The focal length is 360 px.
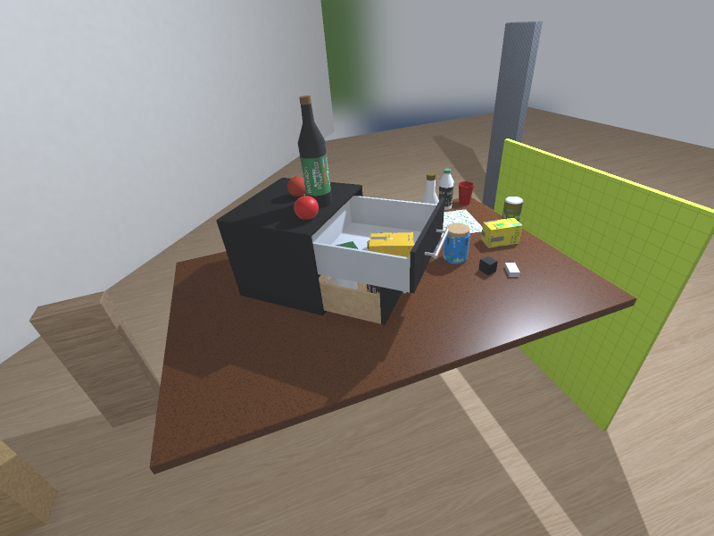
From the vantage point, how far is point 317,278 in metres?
1.03

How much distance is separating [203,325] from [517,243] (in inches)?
44.71

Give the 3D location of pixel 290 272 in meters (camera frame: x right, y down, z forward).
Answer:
(-0.195, 0.014, 1.062)

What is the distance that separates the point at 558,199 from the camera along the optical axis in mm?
1459

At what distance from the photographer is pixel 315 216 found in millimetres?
1040

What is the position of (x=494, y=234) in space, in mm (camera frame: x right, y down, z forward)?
(504, -122, 1324)

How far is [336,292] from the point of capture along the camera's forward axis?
1.05 meters

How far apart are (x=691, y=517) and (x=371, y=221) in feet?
4.97

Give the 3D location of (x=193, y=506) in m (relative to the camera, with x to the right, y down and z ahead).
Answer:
(-0.637, 0.929, 1.410)

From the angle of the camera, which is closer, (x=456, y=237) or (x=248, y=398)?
(x=248, y=398)

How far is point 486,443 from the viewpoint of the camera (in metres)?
1.53

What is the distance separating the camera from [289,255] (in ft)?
3.35

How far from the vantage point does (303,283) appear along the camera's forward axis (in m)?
1.06

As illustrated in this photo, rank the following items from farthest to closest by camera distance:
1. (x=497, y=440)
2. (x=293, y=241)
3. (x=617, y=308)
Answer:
(x=497, y=440)
(x=617, y=308)
(x=293, y=241)

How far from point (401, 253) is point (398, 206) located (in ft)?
0.73

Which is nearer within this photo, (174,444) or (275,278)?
(174,444)

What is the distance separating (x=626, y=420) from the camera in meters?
1.57

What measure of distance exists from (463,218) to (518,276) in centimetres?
44.5

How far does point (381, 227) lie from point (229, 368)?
64.7 centimetres

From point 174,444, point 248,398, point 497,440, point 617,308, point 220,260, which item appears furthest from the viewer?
point 497,440

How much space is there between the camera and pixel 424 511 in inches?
52.67

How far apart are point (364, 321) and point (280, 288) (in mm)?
278

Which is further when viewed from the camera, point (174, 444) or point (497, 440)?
point (497, 440)
